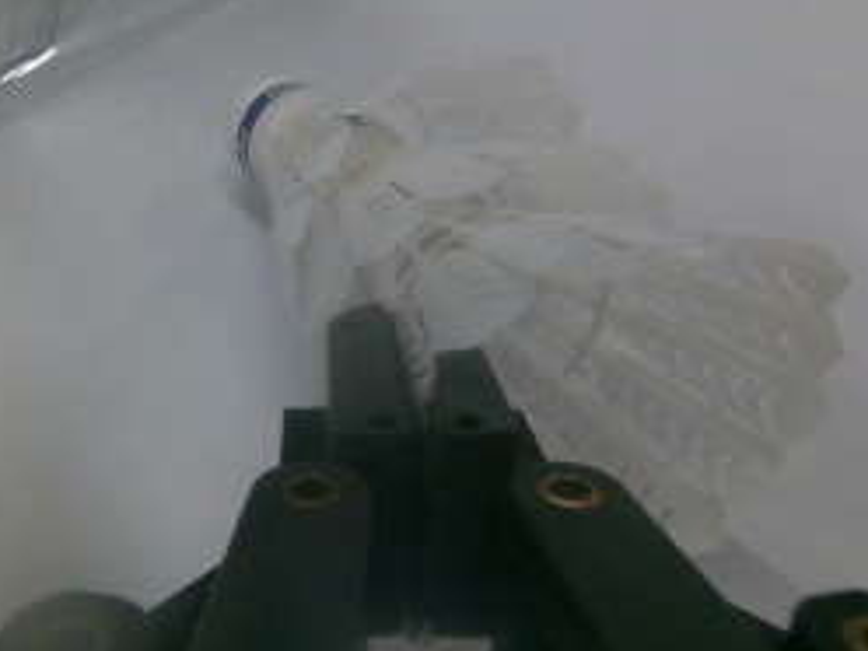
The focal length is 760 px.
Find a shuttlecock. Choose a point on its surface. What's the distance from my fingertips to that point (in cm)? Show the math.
Where the fingertips would meet: at (384, 365), depth ≈ 11.2 cm
Shuttlecock: at (530, 271), depth ≈ 11.3 cm
Ahead = object depth − fingertip depth = 11.3 − 11.2 = 0.1 cm
Right of the fingertips ≈ 2.2 cm
Down from the fingertips ≈ -1.4 cm
Total distance = √(ahead² + right² + down²) = √(0.1² + 2.2² + (-1.4)²) = 2.6 cm
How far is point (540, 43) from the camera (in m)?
0.209
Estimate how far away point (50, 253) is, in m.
0.185
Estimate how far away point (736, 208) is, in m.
0.165
